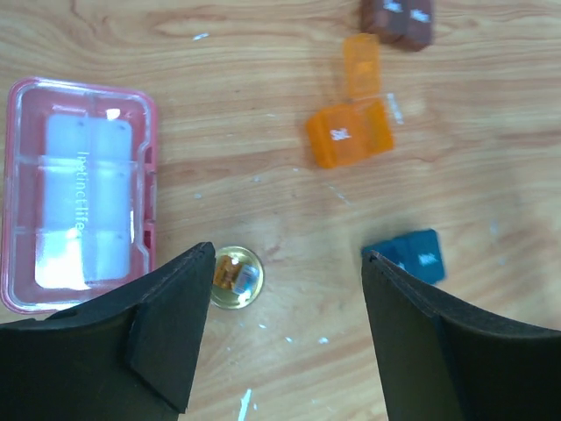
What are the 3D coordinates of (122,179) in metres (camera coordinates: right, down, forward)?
(-0.089, -0.019, 0.185)

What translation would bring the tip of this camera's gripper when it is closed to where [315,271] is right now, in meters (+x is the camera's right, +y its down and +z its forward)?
(0.021, 0.022, 0.089)

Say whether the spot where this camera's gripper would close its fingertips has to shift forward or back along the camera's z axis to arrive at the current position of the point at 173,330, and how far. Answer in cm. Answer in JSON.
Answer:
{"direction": "back", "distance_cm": 4.5}

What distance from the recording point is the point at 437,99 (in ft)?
0.961

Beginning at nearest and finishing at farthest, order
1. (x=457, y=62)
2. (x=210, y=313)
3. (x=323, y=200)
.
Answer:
(x=210, y=313), (x=323, y=200), (x=457, y=62)

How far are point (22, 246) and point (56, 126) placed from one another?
0.063 m

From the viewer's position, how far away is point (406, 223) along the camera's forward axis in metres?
0.270

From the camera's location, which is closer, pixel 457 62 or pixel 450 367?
pixel 450 367

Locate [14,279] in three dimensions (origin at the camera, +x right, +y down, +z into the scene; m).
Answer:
(-0.130, 0.031, 0.162)

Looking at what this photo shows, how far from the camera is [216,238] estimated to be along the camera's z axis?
214 millimetres

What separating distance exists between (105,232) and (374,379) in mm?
208

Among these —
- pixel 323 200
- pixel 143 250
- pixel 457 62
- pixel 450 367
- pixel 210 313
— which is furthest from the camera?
pixel 457 62

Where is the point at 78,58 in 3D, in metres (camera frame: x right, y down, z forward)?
(-0.118, -0.088, 0.192)

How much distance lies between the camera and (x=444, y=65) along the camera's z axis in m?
0.299

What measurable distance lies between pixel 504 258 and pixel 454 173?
95 millimetres

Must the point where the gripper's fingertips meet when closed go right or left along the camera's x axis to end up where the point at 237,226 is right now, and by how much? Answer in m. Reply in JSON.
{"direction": "left", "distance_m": 0.030}

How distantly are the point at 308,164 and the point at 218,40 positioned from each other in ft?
0.331

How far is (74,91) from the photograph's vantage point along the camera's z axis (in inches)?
6.89

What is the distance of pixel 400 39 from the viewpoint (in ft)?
0.856

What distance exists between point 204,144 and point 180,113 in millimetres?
24

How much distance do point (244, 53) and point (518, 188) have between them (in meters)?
0.281

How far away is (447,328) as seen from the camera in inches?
2.80

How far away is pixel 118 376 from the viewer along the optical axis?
7.2 centimetres

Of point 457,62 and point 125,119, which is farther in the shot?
point 457,62

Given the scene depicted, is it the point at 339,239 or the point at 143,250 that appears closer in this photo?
the point at 143,250

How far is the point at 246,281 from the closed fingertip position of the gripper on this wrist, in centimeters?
6.7

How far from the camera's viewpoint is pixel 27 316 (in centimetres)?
17.5
